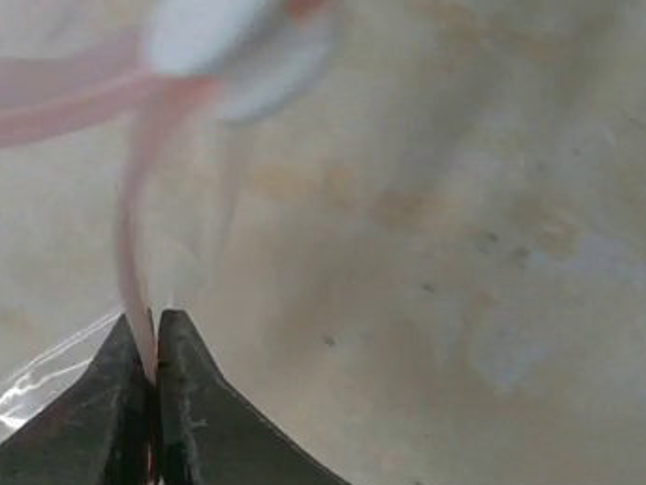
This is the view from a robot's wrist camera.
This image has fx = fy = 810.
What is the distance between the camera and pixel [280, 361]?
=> 19.3 centimeters
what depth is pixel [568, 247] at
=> 17.0 centimeters
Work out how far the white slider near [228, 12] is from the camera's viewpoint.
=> 18.7 centimeters
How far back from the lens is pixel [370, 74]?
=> 18.0 centimeters
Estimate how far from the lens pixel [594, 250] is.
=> 16.8 centimeters
